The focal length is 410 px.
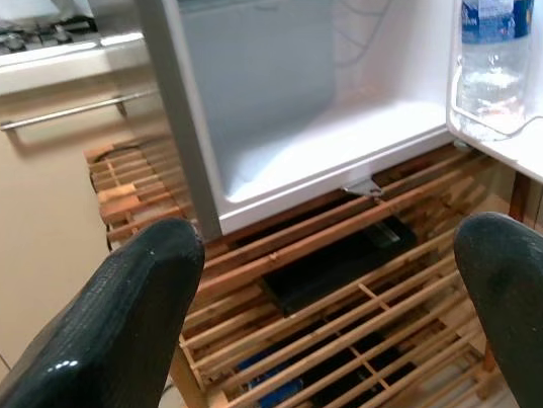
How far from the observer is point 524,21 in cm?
34.6

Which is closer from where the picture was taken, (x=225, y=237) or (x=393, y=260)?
(x=225, y=237)

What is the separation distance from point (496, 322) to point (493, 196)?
0.606 m

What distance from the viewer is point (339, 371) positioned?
0.659m

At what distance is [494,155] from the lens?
0.399 meters

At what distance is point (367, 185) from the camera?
0.510 metres

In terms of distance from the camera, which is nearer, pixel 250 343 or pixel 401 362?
pixel 250 343

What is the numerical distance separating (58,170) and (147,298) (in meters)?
0.792

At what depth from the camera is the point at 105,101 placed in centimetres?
75.3

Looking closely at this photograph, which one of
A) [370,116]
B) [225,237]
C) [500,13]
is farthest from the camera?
[370,116]

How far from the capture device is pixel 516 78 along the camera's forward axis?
0.380m

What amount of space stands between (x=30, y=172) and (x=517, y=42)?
763 millimetres

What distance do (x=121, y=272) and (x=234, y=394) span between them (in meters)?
0.525

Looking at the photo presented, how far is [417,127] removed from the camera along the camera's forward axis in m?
0.555

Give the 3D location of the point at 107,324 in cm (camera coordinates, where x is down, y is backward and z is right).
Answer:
(1.8, -6.3, -2.4)

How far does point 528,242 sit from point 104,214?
55.3 cm

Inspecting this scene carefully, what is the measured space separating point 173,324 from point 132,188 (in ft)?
1.827

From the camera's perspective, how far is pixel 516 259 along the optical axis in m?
0.075

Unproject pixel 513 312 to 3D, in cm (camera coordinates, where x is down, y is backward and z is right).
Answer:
(2.1, -7.6, 4.6)

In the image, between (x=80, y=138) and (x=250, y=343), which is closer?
(x=250, y=343)

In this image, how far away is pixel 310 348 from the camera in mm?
578

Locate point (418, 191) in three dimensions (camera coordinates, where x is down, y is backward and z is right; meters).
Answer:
(-0.015, -0.489, 0.177)

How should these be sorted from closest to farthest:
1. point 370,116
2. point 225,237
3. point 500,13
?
point 500,13 → point 225,237 → point 370,116
